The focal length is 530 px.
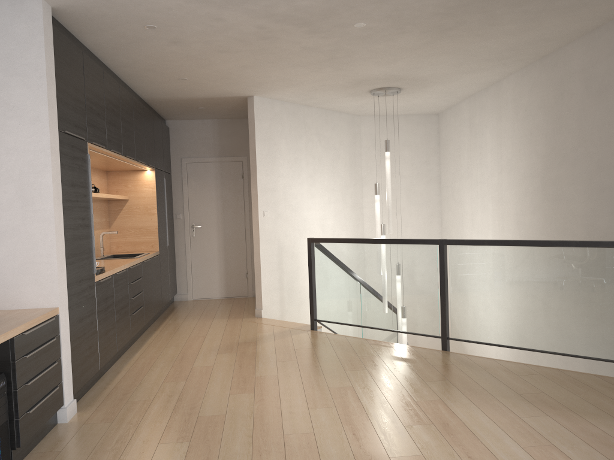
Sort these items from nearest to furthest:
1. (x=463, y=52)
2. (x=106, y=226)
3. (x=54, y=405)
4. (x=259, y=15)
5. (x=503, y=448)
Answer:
(x=503, y=448)
(x=54, y=405)
(x=259, y=15)
(x=463, y=52)
(x=106, y=226)

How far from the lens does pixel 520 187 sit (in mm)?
5711

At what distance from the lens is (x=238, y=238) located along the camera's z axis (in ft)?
26.4

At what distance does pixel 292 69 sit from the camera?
527 cm

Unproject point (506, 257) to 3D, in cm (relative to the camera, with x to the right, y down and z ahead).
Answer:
(165, 23, 438)

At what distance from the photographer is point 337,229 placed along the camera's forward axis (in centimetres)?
768

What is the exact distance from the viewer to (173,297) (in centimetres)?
794

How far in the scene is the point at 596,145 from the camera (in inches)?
173

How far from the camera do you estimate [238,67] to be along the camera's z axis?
202 inches

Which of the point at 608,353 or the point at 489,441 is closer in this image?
the point at 489,441

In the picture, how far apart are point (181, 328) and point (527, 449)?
13.7ft

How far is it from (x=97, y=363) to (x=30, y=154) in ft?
5.60

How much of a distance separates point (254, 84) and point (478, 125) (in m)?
2.91

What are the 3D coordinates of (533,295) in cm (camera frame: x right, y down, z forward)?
(181, 53, 426)

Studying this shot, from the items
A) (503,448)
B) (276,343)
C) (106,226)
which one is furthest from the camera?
(106,226)

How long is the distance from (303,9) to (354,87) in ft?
8.29

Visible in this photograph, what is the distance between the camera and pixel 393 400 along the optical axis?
3.60 metres

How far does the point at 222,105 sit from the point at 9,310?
13.9 feet

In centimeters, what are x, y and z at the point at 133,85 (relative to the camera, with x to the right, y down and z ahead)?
(-185, -154, 566)

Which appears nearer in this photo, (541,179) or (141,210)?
(541,179)

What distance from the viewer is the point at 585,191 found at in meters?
4.58

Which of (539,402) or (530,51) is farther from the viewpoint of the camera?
(530,51)

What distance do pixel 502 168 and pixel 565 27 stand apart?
2.06 metres
